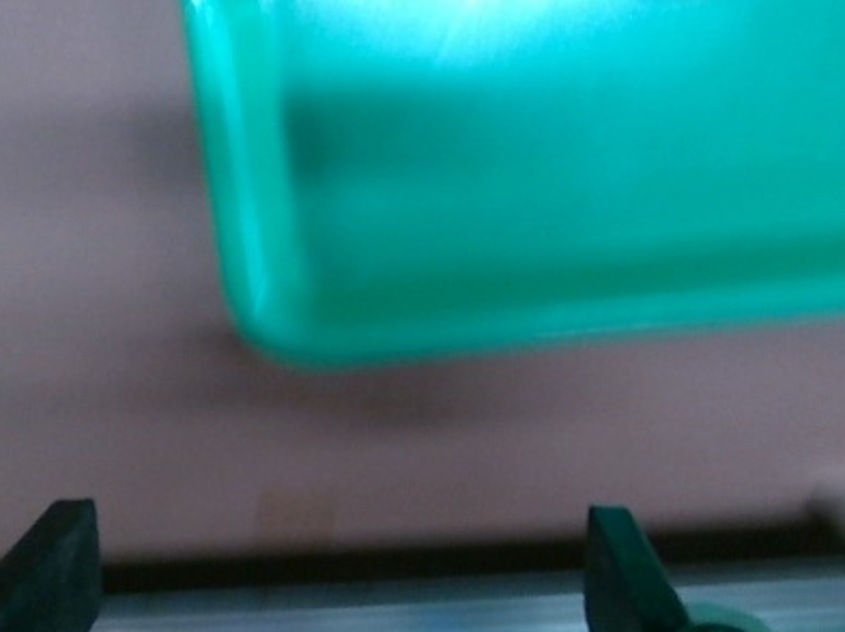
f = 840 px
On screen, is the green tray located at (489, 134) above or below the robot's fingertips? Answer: Above
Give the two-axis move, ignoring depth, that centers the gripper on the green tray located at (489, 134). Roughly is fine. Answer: 4 cm to the right, 8 cm up
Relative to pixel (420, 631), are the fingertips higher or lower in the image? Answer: Higher
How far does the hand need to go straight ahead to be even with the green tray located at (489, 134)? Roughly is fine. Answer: About 12 cm
